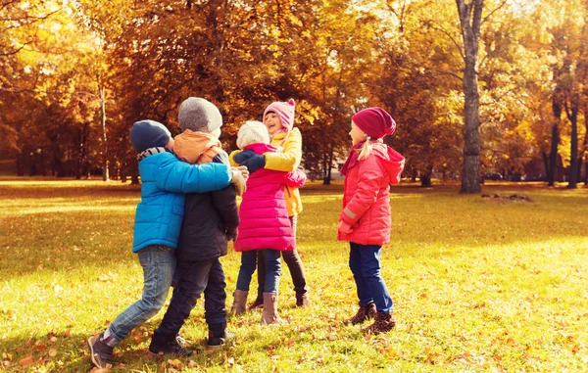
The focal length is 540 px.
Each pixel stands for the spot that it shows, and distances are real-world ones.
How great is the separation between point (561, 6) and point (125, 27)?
2528 centimetres

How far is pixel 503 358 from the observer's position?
4547 mm

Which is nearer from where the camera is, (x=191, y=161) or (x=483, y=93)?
(x=191, y=161)

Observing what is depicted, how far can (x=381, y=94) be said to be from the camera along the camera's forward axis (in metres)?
33.8

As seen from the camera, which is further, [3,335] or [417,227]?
[417,227]

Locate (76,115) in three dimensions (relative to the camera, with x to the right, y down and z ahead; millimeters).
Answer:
(-17802, -5867, 44281)

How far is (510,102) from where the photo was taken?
2777 centimetres

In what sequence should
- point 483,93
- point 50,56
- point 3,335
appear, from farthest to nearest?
point 483,93 → point 50,56 → point 3,335

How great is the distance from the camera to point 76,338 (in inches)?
196

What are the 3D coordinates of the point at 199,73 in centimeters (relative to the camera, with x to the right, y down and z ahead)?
(-404, -481, 2305)

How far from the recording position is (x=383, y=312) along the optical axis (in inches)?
200

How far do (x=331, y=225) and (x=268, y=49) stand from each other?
406 inches

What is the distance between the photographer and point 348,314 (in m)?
5.82

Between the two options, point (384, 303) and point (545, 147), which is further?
point (545, 147)

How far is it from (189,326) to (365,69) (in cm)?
3005

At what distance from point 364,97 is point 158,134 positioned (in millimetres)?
32557

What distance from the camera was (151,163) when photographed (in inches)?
163

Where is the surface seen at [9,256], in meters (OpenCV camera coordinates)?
(-5.02, 1.24, 9.52)

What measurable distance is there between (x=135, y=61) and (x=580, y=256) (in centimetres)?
1947

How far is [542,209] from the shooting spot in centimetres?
1992

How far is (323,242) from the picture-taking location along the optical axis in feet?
37.1

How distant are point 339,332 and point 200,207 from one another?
189 centimetres

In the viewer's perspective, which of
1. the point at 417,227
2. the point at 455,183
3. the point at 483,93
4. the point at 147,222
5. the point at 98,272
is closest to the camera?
the point at 147,222
